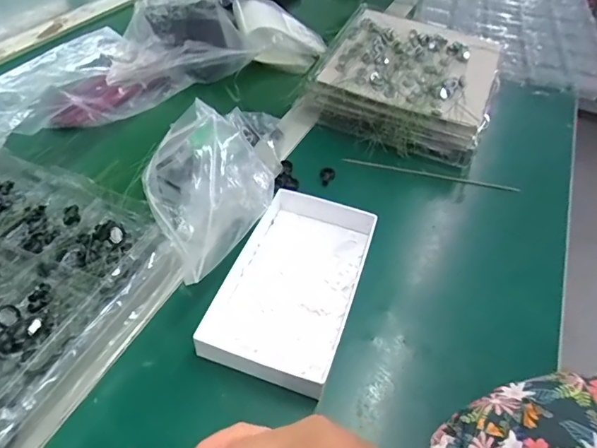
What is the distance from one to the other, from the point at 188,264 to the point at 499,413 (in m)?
0.232

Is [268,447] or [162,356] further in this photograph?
[162,356]

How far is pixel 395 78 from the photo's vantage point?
533 millimetres

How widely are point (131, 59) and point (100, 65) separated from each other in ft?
0.147

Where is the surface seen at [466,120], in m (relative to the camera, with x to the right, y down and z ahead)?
(0.186, -0.114, 0.496)

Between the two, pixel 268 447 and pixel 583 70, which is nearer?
pixel 268 447

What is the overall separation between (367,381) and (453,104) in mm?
332

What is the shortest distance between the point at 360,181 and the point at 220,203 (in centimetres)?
19.5

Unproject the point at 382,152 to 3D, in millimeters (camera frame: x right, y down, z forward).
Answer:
(97, -82, 520)

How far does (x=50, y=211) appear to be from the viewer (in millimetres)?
385

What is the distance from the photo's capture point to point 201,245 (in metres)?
0.348

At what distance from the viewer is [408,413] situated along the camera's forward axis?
32.6cm

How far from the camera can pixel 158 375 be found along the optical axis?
324 mm

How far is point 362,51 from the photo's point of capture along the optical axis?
565 millimetres

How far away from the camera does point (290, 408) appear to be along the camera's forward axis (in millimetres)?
322

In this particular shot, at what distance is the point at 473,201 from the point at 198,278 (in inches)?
12.30

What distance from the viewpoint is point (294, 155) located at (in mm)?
510

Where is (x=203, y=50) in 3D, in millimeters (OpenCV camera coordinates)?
(-117, -213, 552)

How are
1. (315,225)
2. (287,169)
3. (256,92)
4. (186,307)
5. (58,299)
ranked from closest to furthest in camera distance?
(58,299) → (186,307) → (315,225) → (287,169) → (256,92)

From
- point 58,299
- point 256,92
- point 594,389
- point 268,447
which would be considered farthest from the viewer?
point 256,92

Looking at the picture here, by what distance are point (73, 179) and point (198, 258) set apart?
0.143 m

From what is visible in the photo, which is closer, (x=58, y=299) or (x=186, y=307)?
(x=58, y=299)

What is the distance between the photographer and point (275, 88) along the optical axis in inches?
27.10
